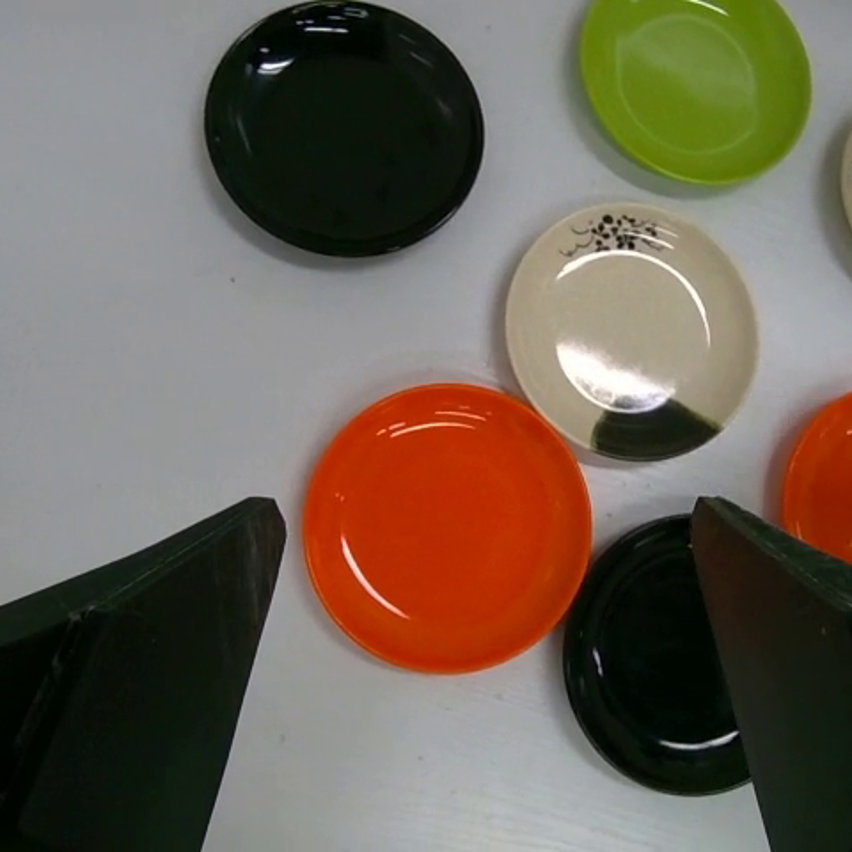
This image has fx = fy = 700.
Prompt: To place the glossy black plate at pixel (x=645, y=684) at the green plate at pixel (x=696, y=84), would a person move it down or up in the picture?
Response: up

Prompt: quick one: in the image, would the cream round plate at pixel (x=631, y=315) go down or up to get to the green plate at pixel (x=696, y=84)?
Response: up

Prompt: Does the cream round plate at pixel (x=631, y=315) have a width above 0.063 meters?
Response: Yep

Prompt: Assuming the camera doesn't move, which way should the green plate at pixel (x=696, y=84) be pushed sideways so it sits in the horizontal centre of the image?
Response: left

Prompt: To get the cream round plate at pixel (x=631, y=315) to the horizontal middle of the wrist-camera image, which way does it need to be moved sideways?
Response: left

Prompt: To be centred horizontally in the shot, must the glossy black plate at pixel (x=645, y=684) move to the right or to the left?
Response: left

